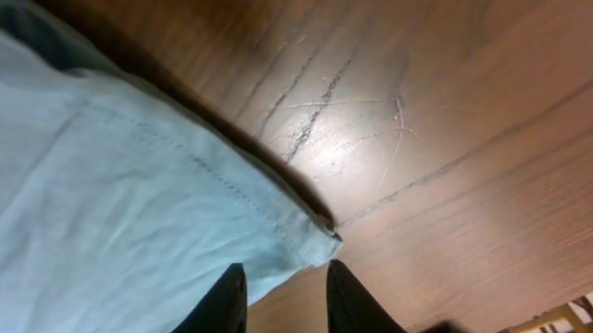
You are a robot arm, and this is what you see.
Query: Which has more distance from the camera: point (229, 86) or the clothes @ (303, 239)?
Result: clothes @ (303, 239)
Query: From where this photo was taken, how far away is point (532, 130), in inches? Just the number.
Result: 6.1
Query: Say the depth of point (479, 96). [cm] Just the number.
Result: 14.0
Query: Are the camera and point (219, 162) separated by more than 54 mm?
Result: Yes.
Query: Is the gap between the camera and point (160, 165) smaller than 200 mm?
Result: Yes.
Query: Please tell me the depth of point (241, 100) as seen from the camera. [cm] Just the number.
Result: 12.5
